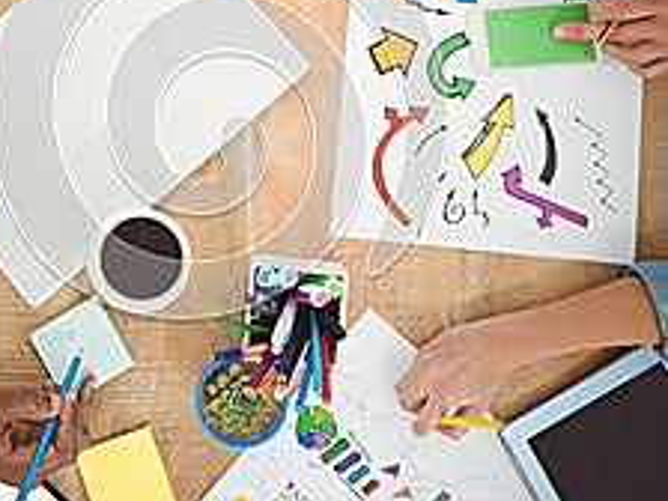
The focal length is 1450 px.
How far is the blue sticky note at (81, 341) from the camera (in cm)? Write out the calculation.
Edges: (61, 313), (102, 386)
Actual span parallel to the image plane ≈ 7.0 cm
Span in pixels = sqrt((102 - 61)^2 + (386 - 313)^2) = 84 px
Depth = focal length * actual span / span in pixels = 1450 * 7.0 / 84 = 120.8 cm
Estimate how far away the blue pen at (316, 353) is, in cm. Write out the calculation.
Edges: (315, 312), (317, 394)
Actual span parallel to the image plane ≈ 6.5 cm
Span in pixels = sqrt((317 - 315)^2 + (394 - 312)^2) = 82 px
Depth = focal length * actual span / span in pixels = 1450 * 6.5 / 82 = 114.9 cm
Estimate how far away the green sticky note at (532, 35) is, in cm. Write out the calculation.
Edges: (485, 50), (592, 41)
Actual span parallel to the image plane ≈ 9.1 cm
Span in pixels = sqrt((592 - 485)^2 + (50 - 41)^2) = 107 px
Depth = focal length * actual span / span in pixels = 1450 * 9.1 / 107 = 123.3 cm
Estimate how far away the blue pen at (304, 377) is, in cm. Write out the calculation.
Edges: (310, 345), (296, 410)
Actual span parallel to the image plane ≈ 5.4 cm
Span in pixels = sqrt((310 - 296)^2 + (410 - 345)^2) = 66 px
Depth = focal length * actual span / span in pixels = 1450 * 5.4 / 66 = 118.6 cm
